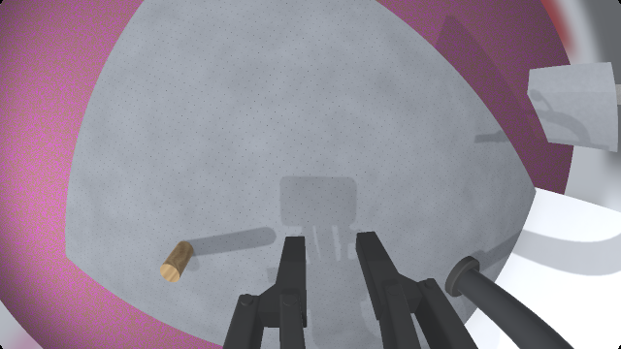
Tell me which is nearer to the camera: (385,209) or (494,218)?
(385,209)

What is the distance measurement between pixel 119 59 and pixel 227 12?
152 mm

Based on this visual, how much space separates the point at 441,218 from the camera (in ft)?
0.995

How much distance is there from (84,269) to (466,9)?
2.292 m

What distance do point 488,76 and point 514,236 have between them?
57.29 inches

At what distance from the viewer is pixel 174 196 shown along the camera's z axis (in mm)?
222

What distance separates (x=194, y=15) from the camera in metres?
0.189

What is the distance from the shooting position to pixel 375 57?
0.241 m

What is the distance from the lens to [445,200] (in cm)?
29.9

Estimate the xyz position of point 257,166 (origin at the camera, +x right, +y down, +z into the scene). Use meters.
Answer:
(-0.058, -0.009, 0.237)

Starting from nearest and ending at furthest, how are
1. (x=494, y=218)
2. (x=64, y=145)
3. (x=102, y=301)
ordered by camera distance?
(x=494, y=218) < (x=64, y=145) < (x=102, y=301)

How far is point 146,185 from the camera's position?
213mm

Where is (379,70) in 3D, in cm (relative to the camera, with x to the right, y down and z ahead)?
(8.7, -13.0, 24.4)

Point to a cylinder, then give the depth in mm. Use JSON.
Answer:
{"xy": [177, 262], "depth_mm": 190}

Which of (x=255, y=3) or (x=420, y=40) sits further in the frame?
(x=420, y=40)

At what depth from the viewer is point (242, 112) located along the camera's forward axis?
224 mm

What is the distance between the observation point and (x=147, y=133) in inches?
8.03

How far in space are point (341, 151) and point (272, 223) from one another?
11.6cm
